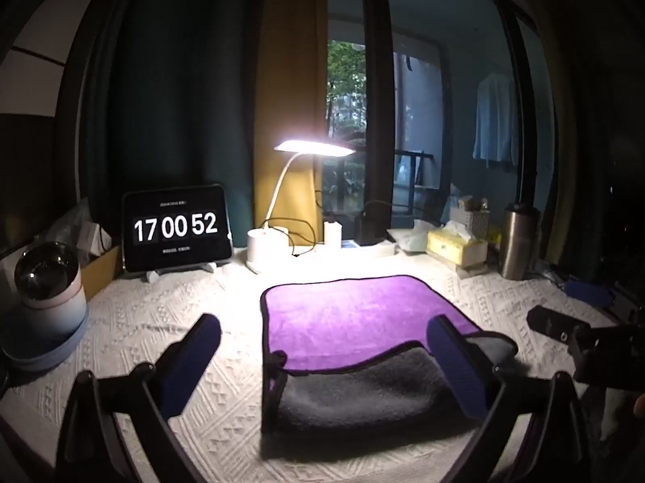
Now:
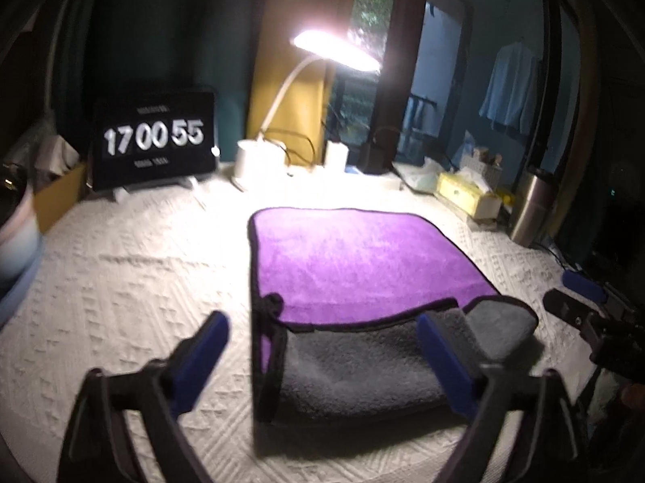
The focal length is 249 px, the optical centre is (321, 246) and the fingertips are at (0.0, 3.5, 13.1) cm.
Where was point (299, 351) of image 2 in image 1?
[296, 388]
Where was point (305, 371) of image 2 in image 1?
[299, 399]
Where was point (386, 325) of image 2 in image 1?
[364, 367]
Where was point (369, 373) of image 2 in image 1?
[349, 401]
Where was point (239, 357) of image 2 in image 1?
[254, 394]
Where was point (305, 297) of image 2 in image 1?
[304, 352]
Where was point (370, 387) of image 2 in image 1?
[347, 410]
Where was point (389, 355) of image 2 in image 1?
[366, 388]
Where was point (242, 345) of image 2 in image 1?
[256, 387]
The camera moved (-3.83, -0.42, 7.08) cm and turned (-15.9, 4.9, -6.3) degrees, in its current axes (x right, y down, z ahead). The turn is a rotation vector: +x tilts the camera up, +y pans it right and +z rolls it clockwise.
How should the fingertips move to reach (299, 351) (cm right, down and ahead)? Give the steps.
In image 1: (296, 388)
Lens distortion: too large to triangulate
Estimated depth ≈ 15.6 cm
Right of the camera ≈ -1.5 cm
Down from the camera ≈ 7.1 cm
Offset = (right, down, depth) − fingertips = (-1.5, 7.1, 15.6) − (0.0, 3.5, 13.1) = (-1.5, 3.6, 2.5) cm
Would the fingertips close on that exact spot? no
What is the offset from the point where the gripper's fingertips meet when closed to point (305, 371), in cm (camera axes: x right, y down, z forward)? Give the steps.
In image 1: (299, 399)
Lens distortion: too large to triangulate
Estimated depth ≈ 13.9 cm
Right of the camera ≈ -1.0 cm
Down from the camera ≈ 7.7 cm
Offset = (right, down, depth) − fingertips = (-1.0, 7.7, 13.9) − (0.0, 3.5, 13.1) = (-1.0, 4.2, 0.8) cm
Would the fingertips close on that exact spot? no
